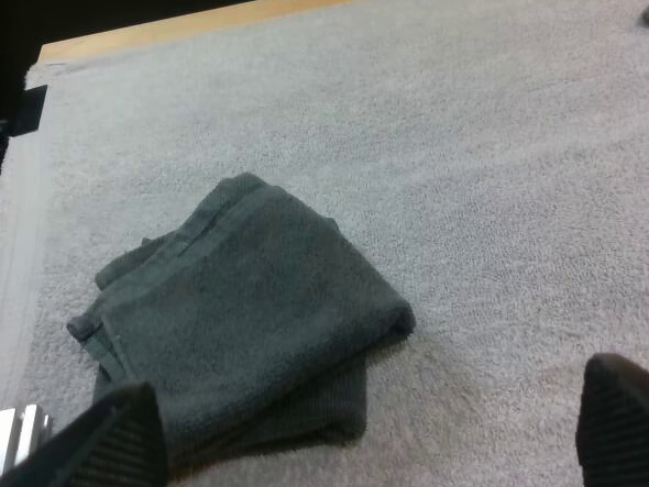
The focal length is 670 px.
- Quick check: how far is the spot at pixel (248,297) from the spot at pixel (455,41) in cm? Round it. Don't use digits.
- thirty-four centimetres
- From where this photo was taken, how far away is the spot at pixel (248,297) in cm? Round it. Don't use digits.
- thirty-five centimetres
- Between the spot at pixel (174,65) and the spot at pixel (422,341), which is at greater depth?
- the spot at pixel (174,65)
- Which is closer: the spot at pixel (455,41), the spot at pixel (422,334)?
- the spot at pixel (422,334)
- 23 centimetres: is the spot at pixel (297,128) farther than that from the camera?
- yes
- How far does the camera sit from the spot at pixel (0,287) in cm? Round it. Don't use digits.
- forty-five centimetres
